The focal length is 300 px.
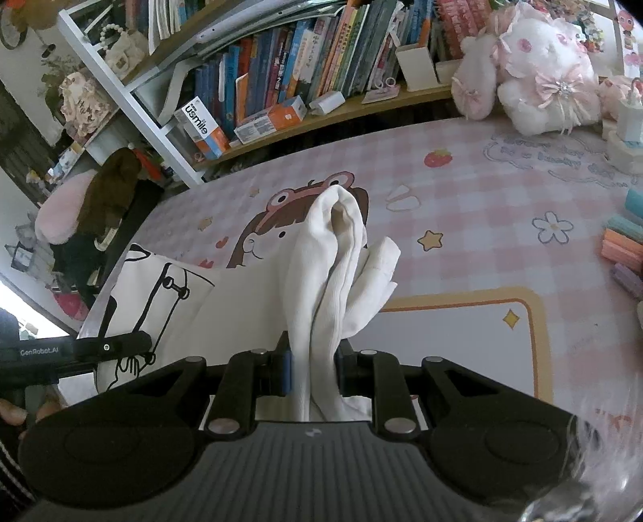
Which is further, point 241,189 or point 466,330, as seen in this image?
point 241,189

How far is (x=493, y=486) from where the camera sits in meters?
0.034

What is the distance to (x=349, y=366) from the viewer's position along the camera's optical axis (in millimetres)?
93

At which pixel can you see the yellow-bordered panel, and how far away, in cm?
[462, 341], 20.5 cm

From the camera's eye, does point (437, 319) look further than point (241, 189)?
No

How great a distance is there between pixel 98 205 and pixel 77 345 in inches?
26.34

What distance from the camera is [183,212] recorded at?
625 millimetres

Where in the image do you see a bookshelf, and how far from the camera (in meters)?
(281,72), 0.484 meters

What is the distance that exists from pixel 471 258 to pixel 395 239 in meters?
0.083

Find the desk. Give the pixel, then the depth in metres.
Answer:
(502, 201), 0.260 metres

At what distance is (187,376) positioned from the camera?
7.6 centimetres

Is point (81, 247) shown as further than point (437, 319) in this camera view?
Yes

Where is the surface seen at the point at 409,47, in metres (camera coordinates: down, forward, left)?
(-0.353, 0.368, -0.159)

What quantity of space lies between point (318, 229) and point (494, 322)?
0.169 meters

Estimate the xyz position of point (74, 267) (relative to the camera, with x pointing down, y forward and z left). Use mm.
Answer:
(1, 715, 722)

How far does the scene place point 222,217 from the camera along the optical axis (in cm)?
51.3

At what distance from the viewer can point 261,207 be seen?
1.531 feet

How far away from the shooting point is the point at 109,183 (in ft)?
2.136

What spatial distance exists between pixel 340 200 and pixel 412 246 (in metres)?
0.174

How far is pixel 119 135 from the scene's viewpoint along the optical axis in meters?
0.856
